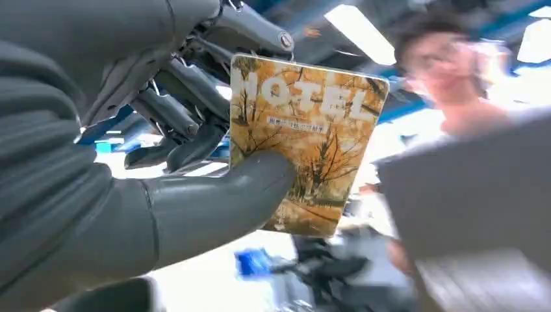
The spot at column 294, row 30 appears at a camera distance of 94.1 in.
